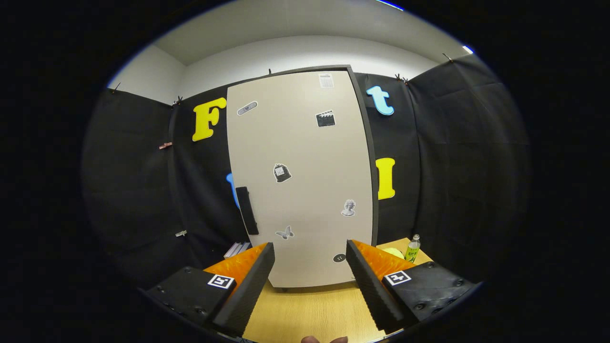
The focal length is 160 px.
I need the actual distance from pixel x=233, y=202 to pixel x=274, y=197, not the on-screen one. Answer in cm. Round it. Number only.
62
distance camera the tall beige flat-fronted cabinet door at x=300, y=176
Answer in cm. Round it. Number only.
36
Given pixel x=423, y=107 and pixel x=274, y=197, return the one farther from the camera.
pixel x=423, y=107
